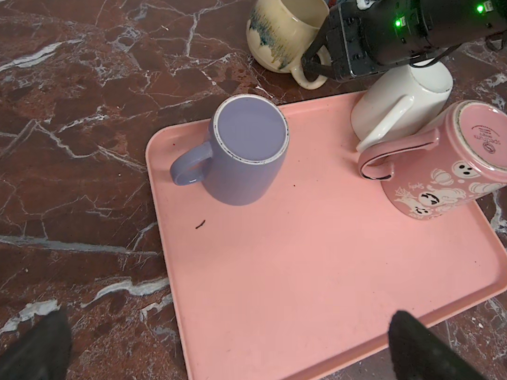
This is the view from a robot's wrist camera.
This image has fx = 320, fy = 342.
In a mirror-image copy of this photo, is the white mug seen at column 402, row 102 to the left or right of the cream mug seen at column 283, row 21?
left
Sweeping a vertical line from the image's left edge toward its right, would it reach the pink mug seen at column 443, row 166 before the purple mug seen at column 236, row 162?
no
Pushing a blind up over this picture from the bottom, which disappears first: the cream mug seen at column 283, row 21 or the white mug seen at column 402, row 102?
the white mug
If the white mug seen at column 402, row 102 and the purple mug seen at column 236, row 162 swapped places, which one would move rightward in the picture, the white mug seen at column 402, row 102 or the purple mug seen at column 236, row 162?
the purple mug
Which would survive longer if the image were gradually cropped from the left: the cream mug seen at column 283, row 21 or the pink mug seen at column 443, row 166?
the pink mug
